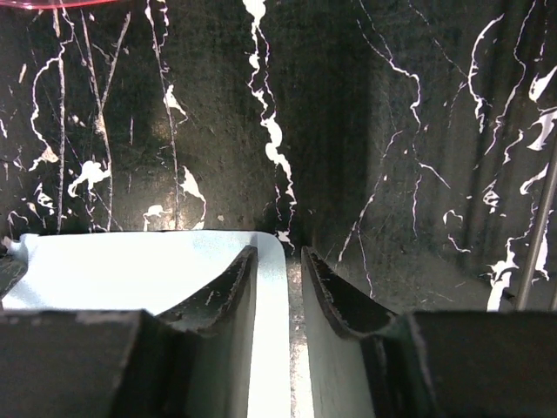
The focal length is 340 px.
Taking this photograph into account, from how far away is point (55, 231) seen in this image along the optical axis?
15.2cm

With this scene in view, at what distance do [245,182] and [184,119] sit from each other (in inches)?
1.35

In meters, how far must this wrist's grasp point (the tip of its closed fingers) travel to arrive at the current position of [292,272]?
0.012

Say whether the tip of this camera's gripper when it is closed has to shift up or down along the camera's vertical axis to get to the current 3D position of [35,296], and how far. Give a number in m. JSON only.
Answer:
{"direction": "down", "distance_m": 0.021}

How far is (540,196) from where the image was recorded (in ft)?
0.463

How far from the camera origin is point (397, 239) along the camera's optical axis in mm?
149

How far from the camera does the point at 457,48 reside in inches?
4.83

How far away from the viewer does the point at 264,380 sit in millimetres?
178

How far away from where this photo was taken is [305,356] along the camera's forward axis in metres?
0.172

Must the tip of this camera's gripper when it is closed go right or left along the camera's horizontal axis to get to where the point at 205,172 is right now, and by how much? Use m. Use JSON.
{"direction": "left", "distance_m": 0.030}

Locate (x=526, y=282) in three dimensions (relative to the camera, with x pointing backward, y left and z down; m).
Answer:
(-0.154, -0.112, 0.032)

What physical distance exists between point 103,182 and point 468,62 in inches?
5.98

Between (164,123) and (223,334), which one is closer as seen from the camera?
(223,334)

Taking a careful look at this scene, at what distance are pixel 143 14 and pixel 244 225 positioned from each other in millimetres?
88

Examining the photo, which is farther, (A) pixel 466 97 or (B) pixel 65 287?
(B) pixel 65 287

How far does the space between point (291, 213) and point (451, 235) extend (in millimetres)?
70

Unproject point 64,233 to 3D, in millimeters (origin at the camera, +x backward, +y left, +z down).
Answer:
(-152, 98, 9)

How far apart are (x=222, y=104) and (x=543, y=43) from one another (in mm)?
119

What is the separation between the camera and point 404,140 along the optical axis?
135 mm

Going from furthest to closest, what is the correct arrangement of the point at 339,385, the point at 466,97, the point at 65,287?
the point at 65,287 → the point at 466,97 → the point at 339,385

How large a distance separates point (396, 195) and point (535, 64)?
68mm

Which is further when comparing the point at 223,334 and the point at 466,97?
the point at 466,97

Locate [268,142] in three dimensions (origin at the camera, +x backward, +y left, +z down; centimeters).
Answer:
(-13.6, 0.5, -2.8)

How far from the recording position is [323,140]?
13.5 centimetres

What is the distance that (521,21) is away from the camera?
11.9 centimetres

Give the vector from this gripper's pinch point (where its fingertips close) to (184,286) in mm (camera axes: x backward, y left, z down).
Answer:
(-11, 44, 15)

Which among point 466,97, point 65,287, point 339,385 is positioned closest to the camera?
point 339,385
